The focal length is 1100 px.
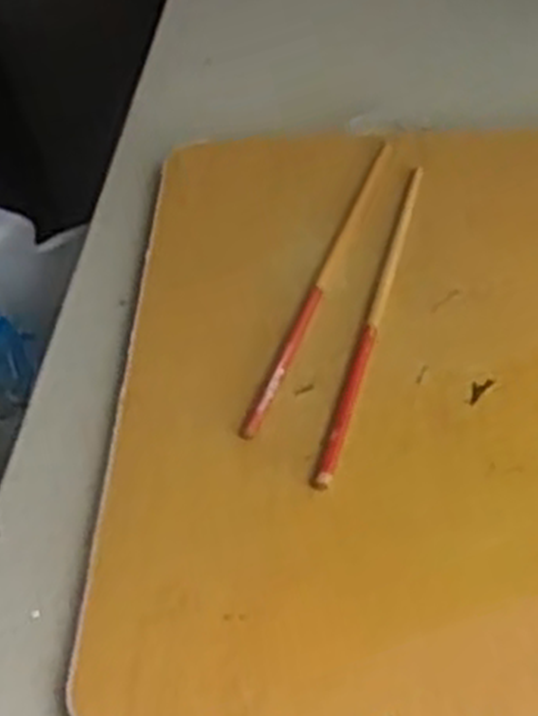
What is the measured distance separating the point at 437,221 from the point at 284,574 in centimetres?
25.2

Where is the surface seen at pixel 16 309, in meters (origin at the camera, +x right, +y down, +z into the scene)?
(-0.180, -0.035, 0.808)

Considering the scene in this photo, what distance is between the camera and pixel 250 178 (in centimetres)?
71.3

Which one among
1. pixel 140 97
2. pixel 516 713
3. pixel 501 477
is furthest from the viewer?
pixel 140 97

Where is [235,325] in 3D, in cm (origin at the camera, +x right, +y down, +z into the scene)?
(-1.9, -1.9, 63.6)

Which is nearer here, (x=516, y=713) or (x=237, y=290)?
(x=516, y=713)

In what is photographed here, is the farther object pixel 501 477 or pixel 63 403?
pixel 63 403

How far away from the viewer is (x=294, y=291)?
64.7 cm

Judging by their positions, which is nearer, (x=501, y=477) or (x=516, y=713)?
(x=516, y=713)

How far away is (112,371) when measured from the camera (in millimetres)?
641

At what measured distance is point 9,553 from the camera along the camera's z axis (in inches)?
22.82

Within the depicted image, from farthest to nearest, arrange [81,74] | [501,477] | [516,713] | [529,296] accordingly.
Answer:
[81,74], [529,296], [501,477], [516,713]

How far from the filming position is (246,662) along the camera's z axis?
51.2cm

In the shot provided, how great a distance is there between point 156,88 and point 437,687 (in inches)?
19.38

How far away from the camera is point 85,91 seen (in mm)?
1394

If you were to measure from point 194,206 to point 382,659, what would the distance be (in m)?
0.325

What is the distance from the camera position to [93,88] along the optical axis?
1393 mm

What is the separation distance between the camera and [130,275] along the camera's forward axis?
2.256 feet

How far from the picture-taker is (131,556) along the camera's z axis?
1.831ft

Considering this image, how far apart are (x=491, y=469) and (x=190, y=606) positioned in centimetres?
16.6

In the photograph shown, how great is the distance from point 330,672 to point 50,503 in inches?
7.14

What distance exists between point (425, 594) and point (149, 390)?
0.648 ft

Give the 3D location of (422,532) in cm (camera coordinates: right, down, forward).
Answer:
(7.6, 8.7, 54.1)
